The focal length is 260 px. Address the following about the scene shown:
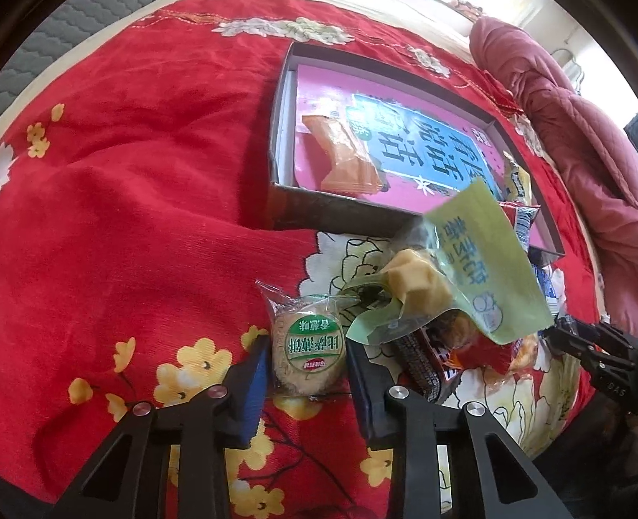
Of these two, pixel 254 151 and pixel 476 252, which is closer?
pixel 476 252

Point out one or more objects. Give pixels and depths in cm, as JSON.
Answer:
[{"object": "round biscuit packet", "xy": [306, 352], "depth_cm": 10.2}, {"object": "red floral bedspread", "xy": [120, 224], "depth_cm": 10.0}]

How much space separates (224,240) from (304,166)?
3.13 inches

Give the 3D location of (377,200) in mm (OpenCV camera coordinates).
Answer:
(39, -40, 166)

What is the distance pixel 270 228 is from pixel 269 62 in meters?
0.216

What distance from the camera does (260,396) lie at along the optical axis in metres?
0.084

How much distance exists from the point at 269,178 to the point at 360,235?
0.061 m

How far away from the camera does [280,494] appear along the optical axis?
76mm

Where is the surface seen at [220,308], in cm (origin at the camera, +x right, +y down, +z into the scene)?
(-4.4, 2.2, 10.7)

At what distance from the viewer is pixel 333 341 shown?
0.105 meters

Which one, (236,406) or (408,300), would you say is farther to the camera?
(408,300)

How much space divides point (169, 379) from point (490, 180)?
0.324 m

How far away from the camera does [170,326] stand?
0.314ft

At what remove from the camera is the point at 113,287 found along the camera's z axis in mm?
94

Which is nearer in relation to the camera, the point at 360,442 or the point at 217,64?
the point at 360,442

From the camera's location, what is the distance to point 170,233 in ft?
0.332

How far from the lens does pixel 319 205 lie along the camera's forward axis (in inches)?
4.84

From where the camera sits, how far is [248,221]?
137 mm
